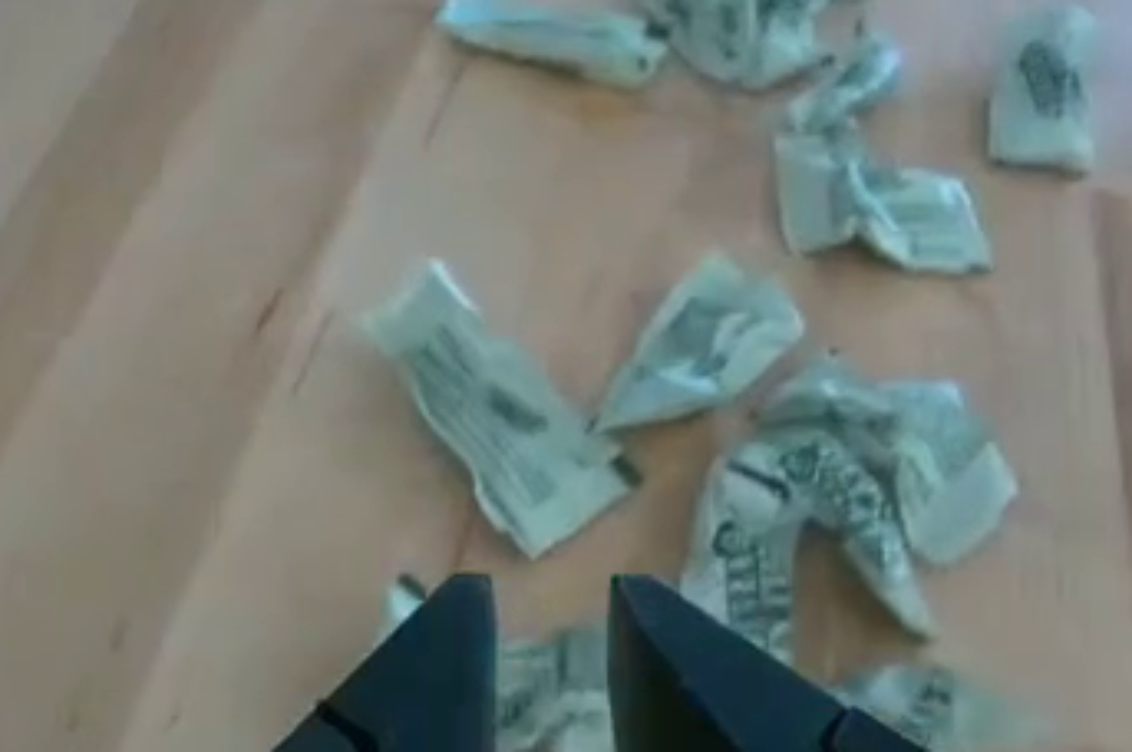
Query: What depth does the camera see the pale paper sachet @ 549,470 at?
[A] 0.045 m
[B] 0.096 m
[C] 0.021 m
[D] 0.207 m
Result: D
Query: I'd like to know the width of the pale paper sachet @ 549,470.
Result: 0.023 m
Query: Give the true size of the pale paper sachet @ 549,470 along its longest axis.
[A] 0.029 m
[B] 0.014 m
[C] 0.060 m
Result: C
